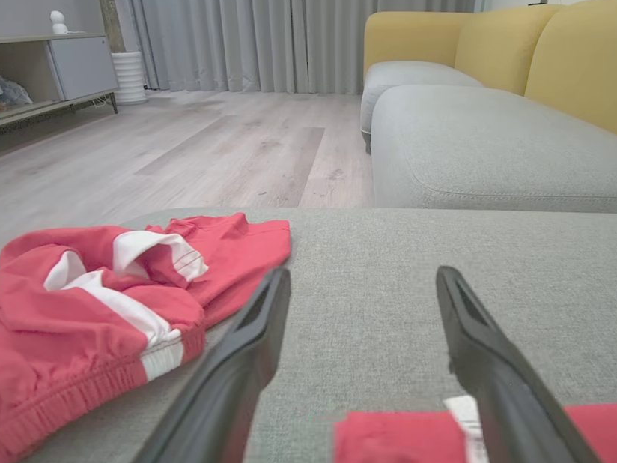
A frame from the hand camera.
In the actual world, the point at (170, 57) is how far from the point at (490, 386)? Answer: 13.4 ft
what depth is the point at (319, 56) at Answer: 11.3 ft
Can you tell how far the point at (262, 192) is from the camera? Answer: 4.7 ft
